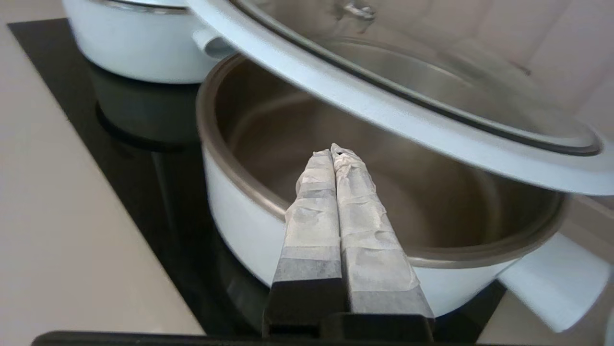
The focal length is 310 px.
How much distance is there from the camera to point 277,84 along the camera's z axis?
14.92 inches

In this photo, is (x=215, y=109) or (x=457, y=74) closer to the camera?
(x=215, y=109)

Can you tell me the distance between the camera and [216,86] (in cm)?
27.7

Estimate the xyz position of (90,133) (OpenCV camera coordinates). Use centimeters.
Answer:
(-26.2, -4.8, 36.4)

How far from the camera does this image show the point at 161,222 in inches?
11.33

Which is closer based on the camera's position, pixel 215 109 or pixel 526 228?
pixel 526 228

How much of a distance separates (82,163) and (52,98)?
0.497ft

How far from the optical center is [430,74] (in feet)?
1.293

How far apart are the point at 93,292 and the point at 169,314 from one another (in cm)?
6.3

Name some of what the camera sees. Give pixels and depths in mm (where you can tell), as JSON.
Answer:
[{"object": "lid", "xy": [384, 106]}, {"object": "pot", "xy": [230, 211], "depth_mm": 227}]

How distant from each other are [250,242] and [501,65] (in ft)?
1.213

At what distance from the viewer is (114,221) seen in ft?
0.927

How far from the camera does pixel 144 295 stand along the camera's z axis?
9.35 inches

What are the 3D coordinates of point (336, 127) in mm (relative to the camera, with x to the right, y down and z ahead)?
(35, -62, 408)

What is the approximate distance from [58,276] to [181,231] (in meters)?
0.095

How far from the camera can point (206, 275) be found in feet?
0.838

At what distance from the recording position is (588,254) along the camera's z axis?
22.3 centimetres

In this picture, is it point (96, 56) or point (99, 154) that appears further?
point (96, 56)
